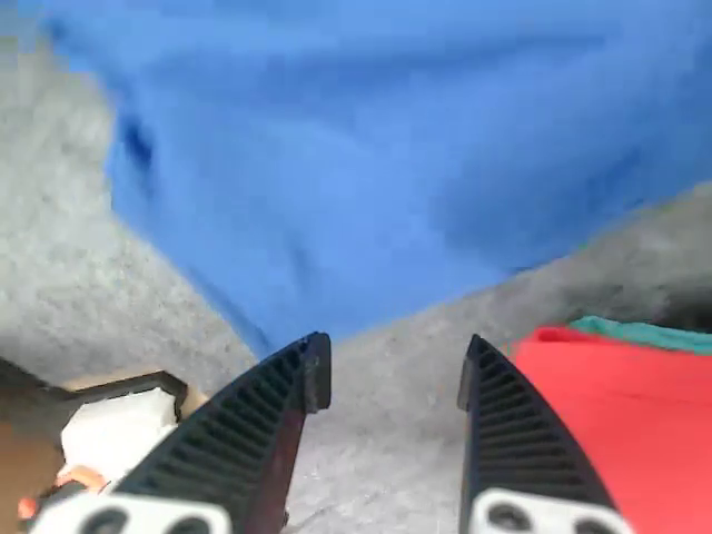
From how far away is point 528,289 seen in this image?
0.198 m

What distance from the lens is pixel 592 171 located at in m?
0.173

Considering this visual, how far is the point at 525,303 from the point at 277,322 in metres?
0.103

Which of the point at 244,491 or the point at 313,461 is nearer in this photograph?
the point at 244,491

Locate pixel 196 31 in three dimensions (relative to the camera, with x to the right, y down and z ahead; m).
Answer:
(-0.049, -0.072, 0.159)

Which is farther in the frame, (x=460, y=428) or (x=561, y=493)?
(x=460, y=428)

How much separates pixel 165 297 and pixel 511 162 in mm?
149

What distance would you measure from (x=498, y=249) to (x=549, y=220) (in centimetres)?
2.0

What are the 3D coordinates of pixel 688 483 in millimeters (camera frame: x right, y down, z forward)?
(114, 75, 170)

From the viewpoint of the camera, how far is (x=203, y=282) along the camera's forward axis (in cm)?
20.9

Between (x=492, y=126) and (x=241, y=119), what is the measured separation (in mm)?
85

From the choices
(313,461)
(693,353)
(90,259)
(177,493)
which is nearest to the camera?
(177,493)

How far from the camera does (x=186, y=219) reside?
7.68 inches

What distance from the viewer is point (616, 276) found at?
0.193 metres

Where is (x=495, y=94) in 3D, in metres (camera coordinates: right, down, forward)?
(0.046, -0.054, 0.162)

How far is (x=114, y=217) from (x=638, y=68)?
0.623 ft

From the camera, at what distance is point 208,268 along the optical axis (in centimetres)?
20.6

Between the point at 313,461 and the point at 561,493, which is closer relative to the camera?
the point at 561,493

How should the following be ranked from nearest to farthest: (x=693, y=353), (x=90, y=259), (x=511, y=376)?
(x=511, y=376), (x=693, y=353), (x=90, y=259)

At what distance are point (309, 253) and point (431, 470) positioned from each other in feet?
0.451

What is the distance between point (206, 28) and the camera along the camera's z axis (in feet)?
0.519

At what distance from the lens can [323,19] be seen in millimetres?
153

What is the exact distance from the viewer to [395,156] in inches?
6.91
